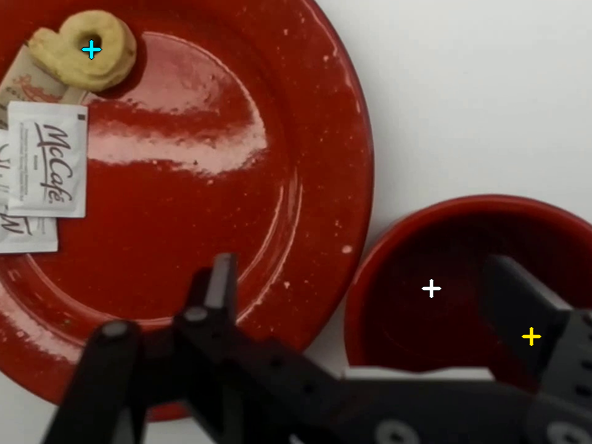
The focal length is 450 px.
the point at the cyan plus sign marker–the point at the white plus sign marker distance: 0.219 m
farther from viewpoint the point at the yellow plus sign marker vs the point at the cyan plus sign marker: The point at the cyan plus sign marker
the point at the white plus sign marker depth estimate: 0.227 m
